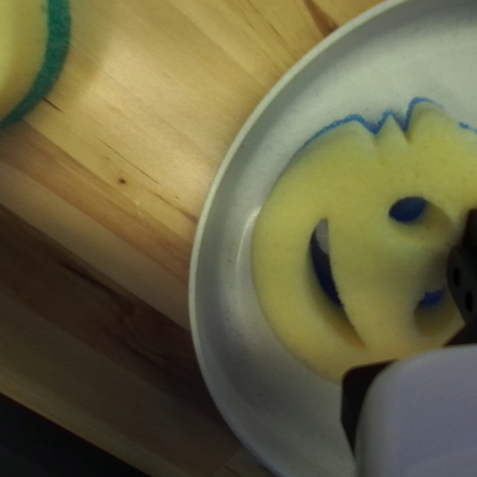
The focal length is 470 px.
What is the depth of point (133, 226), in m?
0.197
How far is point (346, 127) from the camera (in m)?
0.154
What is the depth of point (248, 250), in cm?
20.1
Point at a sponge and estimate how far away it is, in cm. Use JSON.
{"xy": [370, 177], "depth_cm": 15.1}
